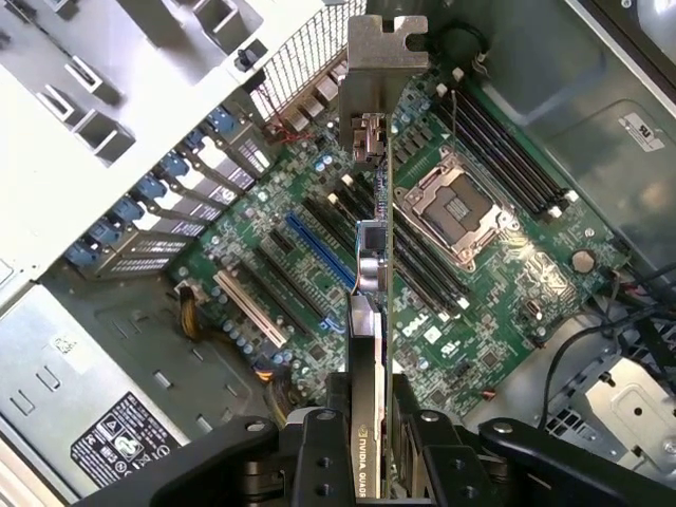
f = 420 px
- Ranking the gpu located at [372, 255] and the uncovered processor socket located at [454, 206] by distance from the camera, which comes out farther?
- The uncovered processor socket.
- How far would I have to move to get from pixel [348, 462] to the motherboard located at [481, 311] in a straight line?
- 316 mm.
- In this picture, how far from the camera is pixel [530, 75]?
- 319 mm.
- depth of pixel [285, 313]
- 370 mm.
